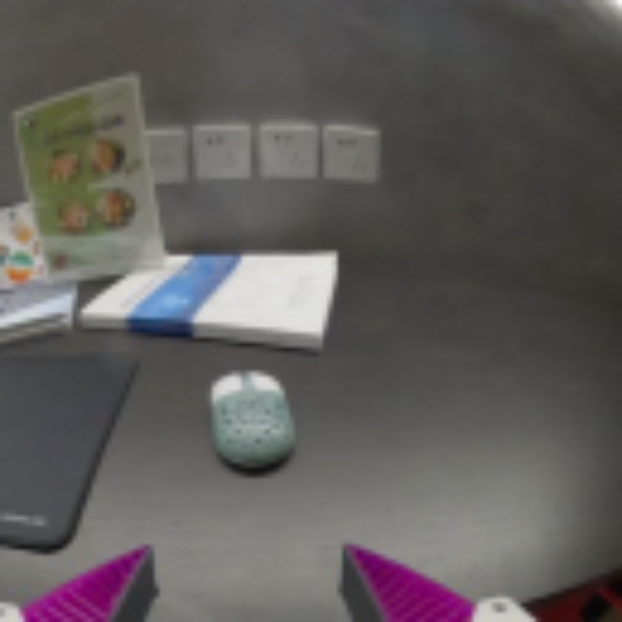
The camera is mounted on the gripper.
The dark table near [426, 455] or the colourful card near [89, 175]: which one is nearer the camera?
the dark table
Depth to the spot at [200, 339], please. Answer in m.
0.464 metres
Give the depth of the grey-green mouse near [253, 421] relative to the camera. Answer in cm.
29.8 centimetres
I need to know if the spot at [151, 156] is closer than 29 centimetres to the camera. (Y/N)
N
